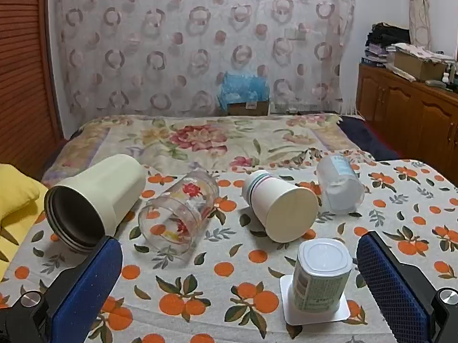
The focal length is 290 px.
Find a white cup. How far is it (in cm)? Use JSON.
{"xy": [284, 207], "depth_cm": 31.3}
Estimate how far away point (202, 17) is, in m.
1.974
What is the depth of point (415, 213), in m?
0.369
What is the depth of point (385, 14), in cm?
208.0
